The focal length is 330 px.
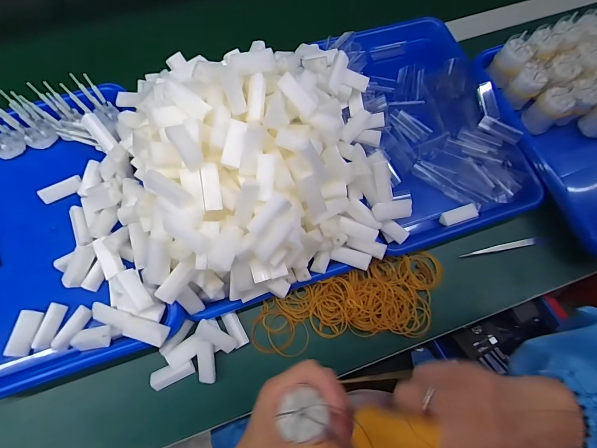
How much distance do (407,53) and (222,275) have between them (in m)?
0.460

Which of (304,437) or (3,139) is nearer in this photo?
(304,437)

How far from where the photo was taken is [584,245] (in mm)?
435

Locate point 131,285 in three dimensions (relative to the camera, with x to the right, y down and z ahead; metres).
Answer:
(-0.168, 0.062, 0.333)

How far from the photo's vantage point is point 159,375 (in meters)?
0.369

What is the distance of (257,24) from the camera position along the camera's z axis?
4.419 feet

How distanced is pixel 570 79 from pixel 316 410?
0.545 meters

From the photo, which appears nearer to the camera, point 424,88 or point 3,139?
point 3,139

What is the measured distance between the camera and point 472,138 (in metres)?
0.468

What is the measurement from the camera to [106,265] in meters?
0.357

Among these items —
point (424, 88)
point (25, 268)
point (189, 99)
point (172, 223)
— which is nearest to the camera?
point (172, 223)

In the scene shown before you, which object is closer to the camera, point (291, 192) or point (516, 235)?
point (291, 192)

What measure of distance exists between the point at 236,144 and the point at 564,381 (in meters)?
0.328

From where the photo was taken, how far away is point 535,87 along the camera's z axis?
18.18 inches

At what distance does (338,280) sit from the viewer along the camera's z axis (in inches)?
15.90

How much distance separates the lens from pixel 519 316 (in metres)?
0.632

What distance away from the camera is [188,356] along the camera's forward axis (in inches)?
14.66

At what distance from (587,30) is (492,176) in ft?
0.926

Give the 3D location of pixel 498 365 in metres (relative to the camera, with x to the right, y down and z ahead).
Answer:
(0.356, 0.252, 0.590)

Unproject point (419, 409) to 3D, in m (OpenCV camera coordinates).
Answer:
(0.071, 0.109, 0.195)

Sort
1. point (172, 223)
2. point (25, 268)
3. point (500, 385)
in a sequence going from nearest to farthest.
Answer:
1. point (500, 385)
2. point (172, 223)
3. point (25, 268)

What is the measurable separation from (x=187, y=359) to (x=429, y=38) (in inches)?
23.13

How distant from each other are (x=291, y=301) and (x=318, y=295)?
34 millimetres
